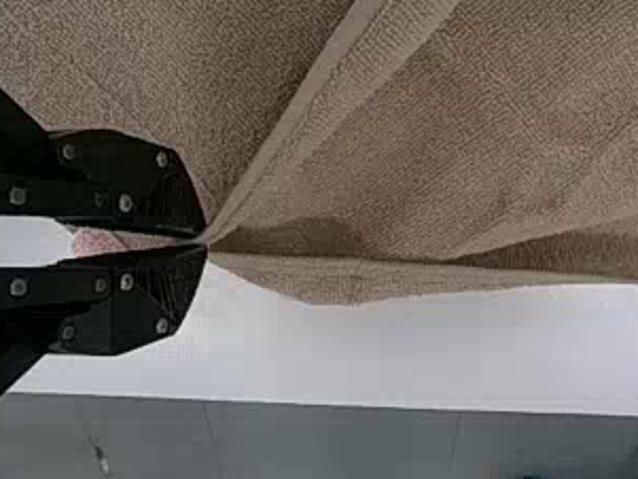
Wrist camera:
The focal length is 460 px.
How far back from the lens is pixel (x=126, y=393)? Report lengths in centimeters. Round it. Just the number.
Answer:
31
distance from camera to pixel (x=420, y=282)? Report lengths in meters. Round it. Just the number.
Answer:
0.22
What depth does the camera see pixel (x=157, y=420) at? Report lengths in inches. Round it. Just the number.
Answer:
62
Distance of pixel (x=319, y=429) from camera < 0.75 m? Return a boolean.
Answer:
False
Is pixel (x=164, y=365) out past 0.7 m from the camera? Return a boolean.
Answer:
False
